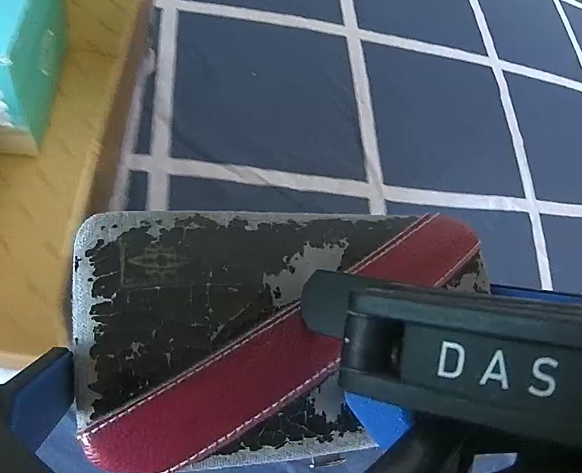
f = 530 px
**Could you work out the distance between pixel (x=164, y=250) and pixel (x=151, y=359)?
(a) 2.8 centimeters
(b) 5.0 centimeters**
a

**Can you tell if pixel (x=386, y=255) is closer to the camera than pixel (x=474, y=354)?
(a) No
(b) Yes**
a

**I need to know which is nearer the camera, pixel (x=280, y=201) or pixel (x=417, y=456).
(a) pixel (x=417, y=456)
(b) pixel (x=280, y=201)**
a

**How far is pixel (x=150, y=466) from me, looking through this camera?
(a) 18.9 centimeters
(b) 46.7 centimeters
(c) 12.0 centimeters
(d) 29.7 centimeters**
c

**distance from camera to pixel (x=151, y=359)?
(a) 6.0 centimeters
(b) 12.7 centimeters**
b

**Estimate the distance from the camera to pixel (x=164, y=250).
(a) 13.2 centimeters
(b) 7.7 centimeters**
a

